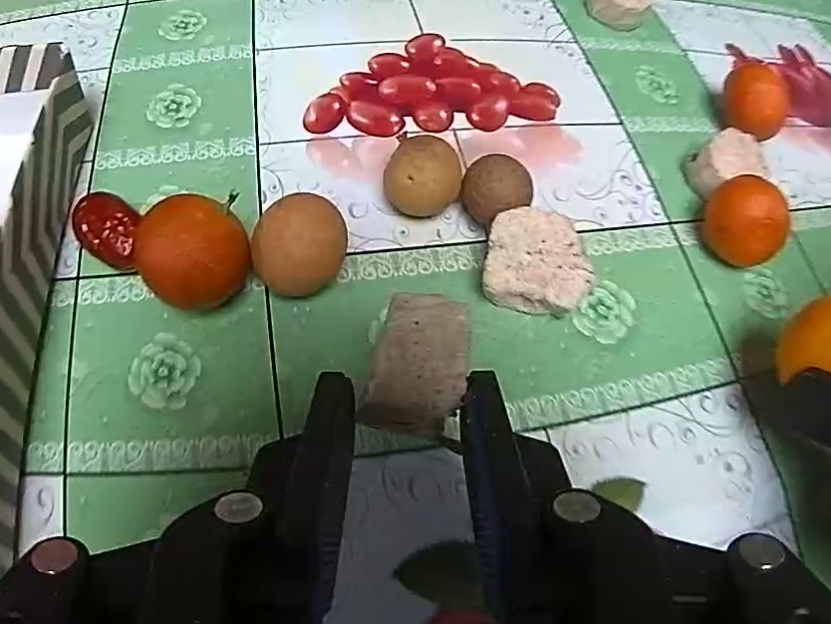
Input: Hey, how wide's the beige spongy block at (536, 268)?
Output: Around 30mm
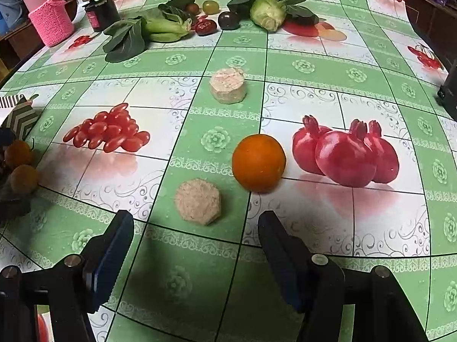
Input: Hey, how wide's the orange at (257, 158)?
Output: Around 30mm
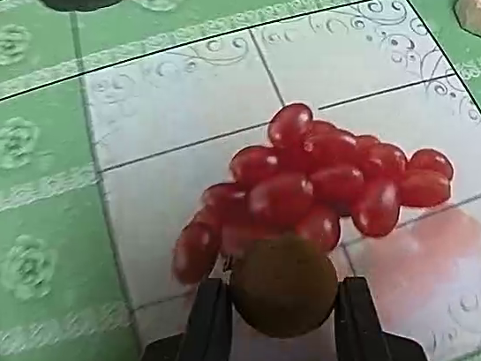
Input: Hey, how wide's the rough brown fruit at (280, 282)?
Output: Around 23mm
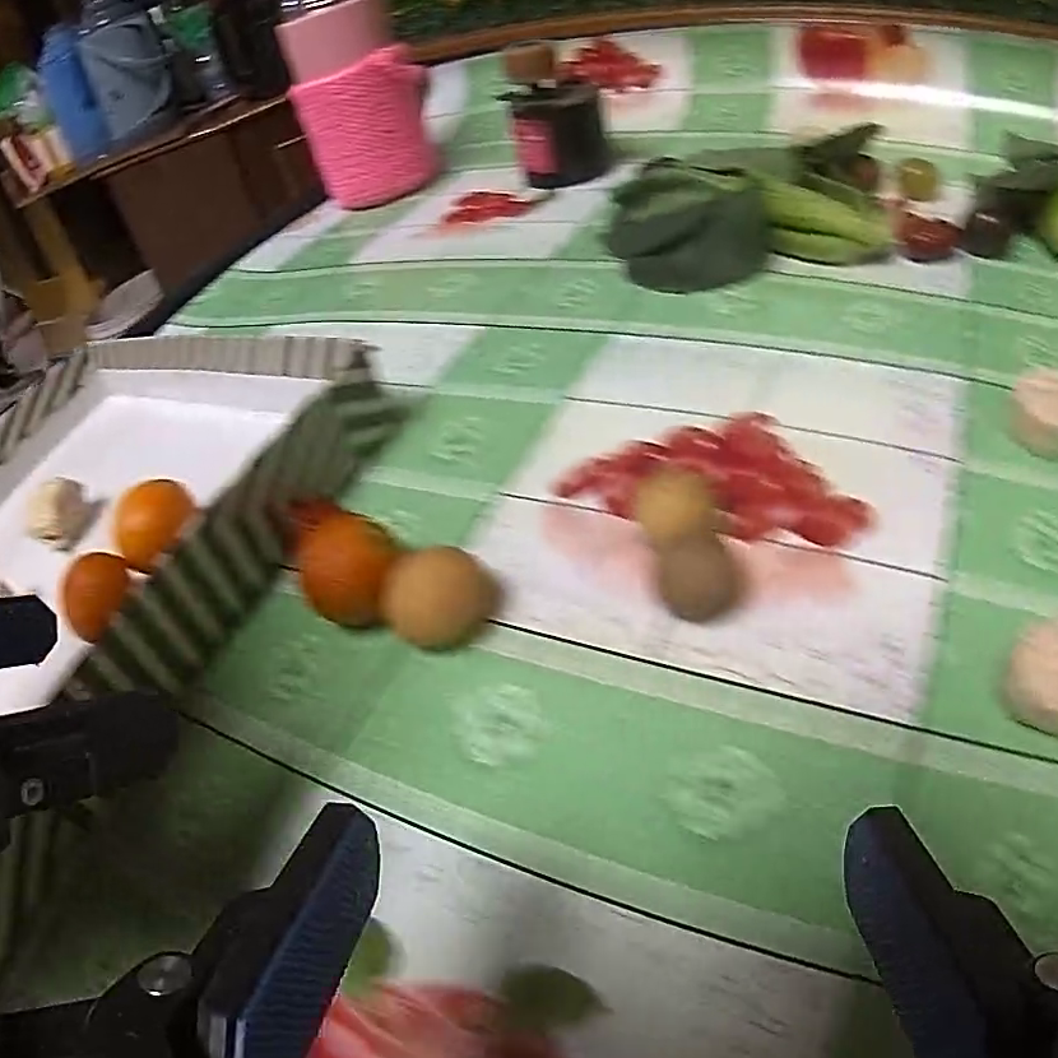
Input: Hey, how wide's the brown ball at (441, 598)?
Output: Around 28mm
